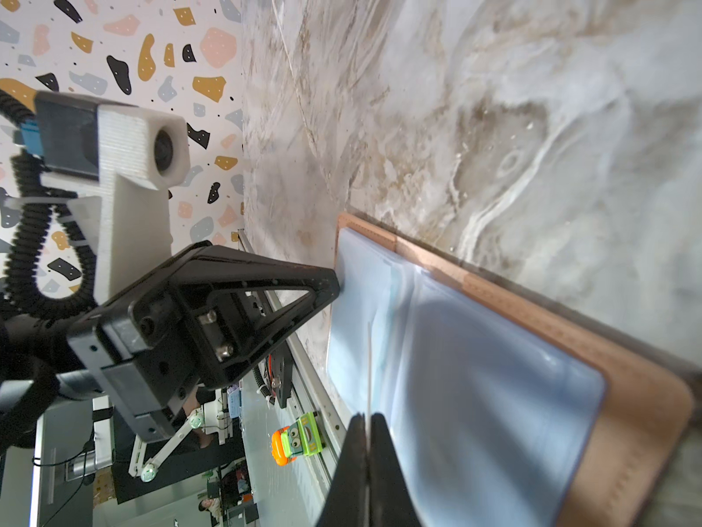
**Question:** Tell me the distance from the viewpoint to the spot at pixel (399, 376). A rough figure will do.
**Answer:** 13 centimetres

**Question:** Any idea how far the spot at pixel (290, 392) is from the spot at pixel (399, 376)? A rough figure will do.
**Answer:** 24 centimetres

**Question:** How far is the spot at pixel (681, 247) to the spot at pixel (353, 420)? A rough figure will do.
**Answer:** 9 centimetres

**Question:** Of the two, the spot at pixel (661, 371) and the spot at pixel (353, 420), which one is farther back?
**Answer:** the spot at pixel (353, 420)

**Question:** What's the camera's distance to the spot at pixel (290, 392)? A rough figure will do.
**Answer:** 34 centimetres

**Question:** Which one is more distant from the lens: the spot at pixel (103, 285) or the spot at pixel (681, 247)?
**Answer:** the spot at pixel (103, 285)

